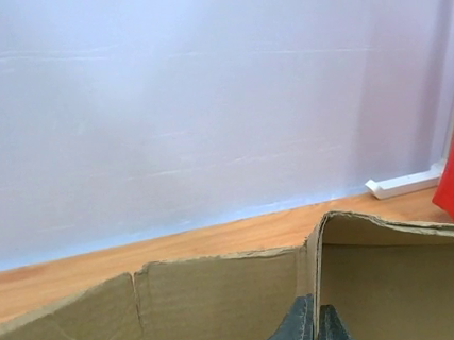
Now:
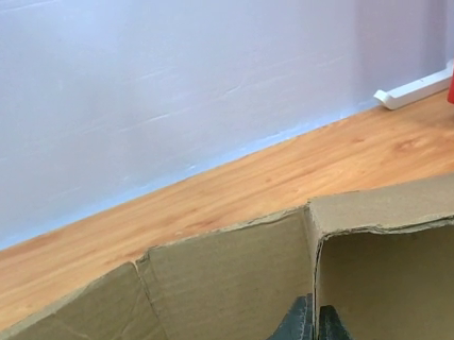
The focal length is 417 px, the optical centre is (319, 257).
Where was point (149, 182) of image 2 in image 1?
[143, 230]
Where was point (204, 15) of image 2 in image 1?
[228, 91]
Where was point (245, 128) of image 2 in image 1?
[243, 194]
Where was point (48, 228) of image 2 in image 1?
[31, 261]
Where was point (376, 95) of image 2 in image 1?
[368, 183]
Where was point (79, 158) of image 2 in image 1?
[80, 198]
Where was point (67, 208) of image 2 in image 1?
[55, 244]
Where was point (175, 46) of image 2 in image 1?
[196, 113]
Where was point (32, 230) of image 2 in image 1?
[14, 260]
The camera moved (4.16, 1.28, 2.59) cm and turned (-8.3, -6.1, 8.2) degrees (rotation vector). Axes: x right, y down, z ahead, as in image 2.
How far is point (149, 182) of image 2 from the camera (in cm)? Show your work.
In image 1: (143, 230)
Lens distortion: small
Corrected for the turn = (143, 230) rotated by (8.3, 6.1, -8.2) degrees = (185, 193)
Shift in x = 185 - 149 = 36 px
Pixels from centre = 185 - 319 = -134 px
Depth = (focal length × move right - pixels from centre × move ahead) / shift = (417 × 4.16 - (-134) × 2.59) / 36 = (1734.72 - (-347.06)) / 36 = 2081.78 / 36 = 57.8 cm
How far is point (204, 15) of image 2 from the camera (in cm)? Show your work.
In image 1: (228, 91)
Lens distortion: small
Corrected for the turn = (228, 91) rotated by (8.3, 6.1, -8.2) degrees = (241, 34)
Shift in x = 241 - 204 = 37 px
Pixels from centre = 241 - 319 = -78 px
Depth = (focal length × move right - pixels from centre × move ahead) / shift = (417 × 4.16 - (-78) × 2.59) / 37 = (1734.72 - (-202.02)) / 37 = 1936.74 / 37 = 52.3 cm
